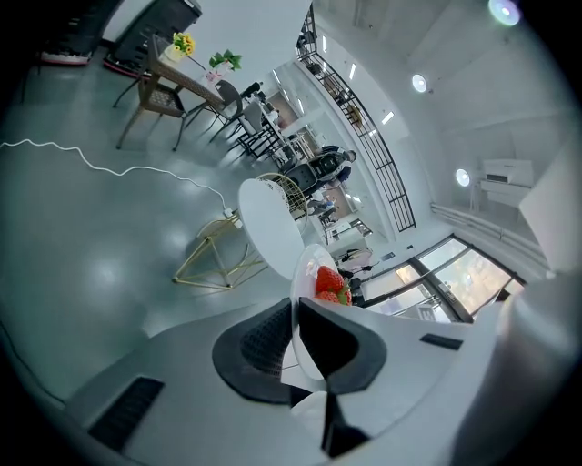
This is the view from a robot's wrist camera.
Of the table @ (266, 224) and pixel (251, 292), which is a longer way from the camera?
pixel (251, 292)
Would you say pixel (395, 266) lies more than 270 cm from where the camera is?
yes
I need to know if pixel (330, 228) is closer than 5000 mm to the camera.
no
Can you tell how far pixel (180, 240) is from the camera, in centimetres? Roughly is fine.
76 cm
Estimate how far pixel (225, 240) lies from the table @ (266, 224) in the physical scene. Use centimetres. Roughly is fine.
79 cm
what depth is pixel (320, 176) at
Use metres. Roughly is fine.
1.68 m
